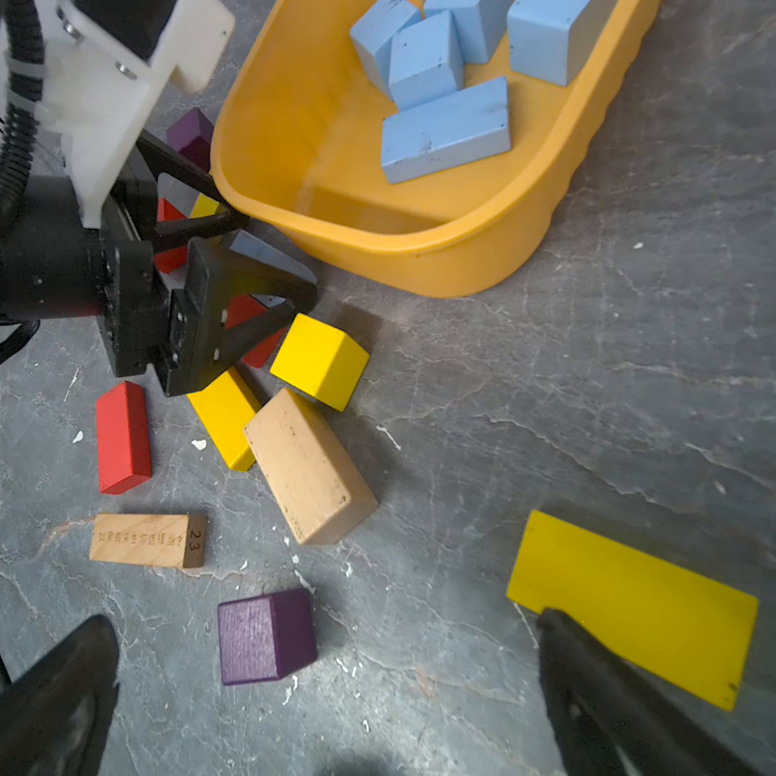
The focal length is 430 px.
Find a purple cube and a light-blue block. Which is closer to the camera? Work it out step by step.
Purple cube: at (268, 645), depth: about 16.9 cm
Light-blue block: at (452, 130), depth: about 20.6 cm
Compare the depths: 16.9 < 20.6
Closer to the camera: purple cube
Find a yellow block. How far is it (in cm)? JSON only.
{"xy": [672, 621], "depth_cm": 12.8}
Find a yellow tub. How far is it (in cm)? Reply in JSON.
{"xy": [444, 233], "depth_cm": 13.8}
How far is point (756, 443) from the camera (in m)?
0.140
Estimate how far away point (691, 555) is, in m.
0.141
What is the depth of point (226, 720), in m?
0.201
